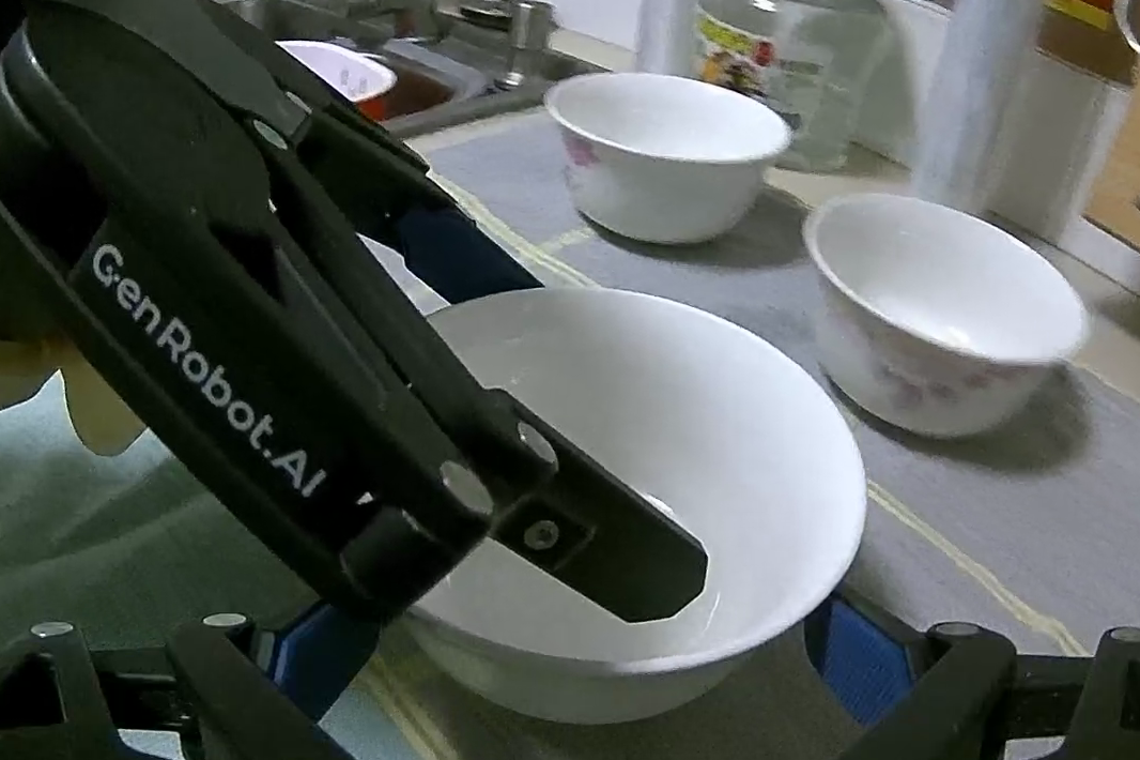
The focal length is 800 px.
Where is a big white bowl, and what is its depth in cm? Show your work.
Pixel: (642, 171)
Endpoints: (563, 146), (764, 173)
Size in the image = √((764 - 563)² + (173 - 146)²) = 203 px
True size ≈ 8.4 cm
Distance from the camera = focal length · true size / size in the image = 800 · 8.4 / 203 = 33.1 cm
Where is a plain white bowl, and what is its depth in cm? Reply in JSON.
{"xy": [897, 262], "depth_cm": 30.3}
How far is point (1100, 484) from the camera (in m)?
0.25
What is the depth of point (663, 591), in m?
0.12
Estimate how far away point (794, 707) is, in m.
0.18
